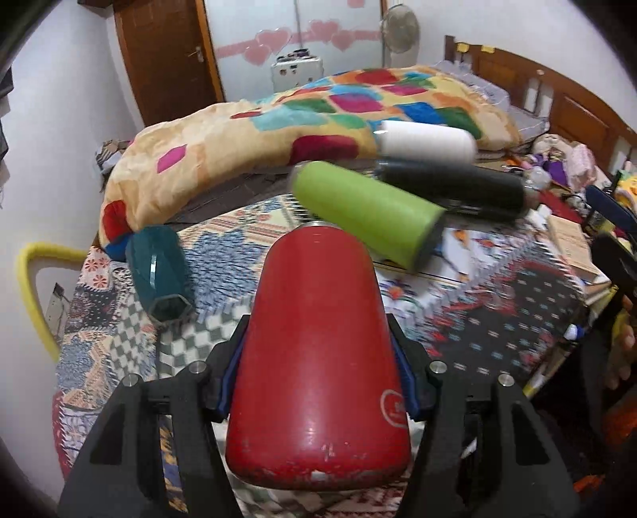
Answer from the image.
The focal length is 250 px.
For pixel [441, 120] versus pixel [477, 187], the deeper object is pixel [441, 120].
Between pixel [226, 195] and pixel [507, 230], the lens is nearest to pixel [507, 230].
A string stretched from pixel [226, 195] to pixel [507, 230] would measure 54.9 cm.
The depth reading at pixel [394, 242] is 19.8 cm.
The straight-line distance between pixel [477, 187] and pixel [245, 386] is 28.6 cm.
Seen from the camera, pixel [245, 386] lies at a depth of 6.6 cm.
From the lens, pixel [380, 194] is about 21.3 cm away.
